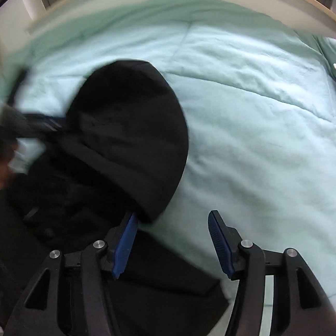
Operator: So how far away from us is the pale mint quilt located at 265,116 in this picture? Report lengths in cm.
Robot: Approx. 22 cm
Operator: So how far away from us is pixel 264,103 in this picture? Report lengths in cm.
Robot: Approx. 23 cm
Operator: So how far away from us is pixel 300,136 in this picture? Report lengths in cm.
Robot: Approx. 20 cm
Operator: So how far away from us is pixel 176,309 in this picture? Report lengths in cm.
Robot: Approx. 14 cm
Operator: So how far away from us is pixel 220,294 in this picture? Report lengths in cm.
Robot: Approx. 15 cm
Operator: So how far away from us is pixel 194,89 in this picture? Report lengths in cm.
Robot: Approx. 25 cm
